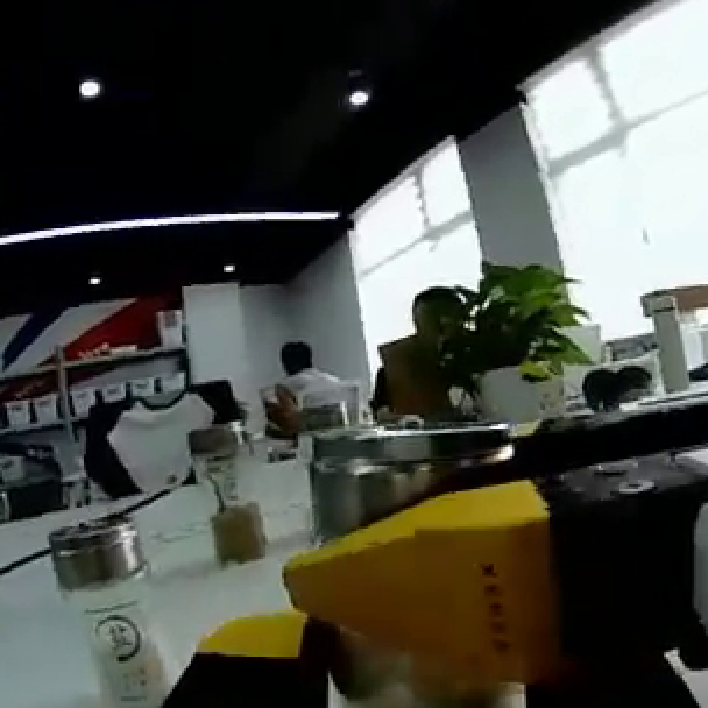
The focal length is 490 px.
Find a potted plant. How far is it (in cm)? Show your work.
Position in the image: (504, 343)
Endpoints: (444, 339), (576, 345)
Size in pixels = √((576 - 444)² + (345 - 339)²) = 132 px
True size ≈ 28.9 cm
Distance = focal length × true size / size in pixels = 490 × 28.9 / 132 = 107.3 cm
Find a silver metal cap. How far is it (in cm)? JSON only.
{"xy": [96, 553], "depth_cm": 15.6}
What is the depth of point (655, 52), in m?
1.945
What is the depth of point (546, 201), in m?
2.699
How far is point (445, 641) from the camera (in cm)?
6.5
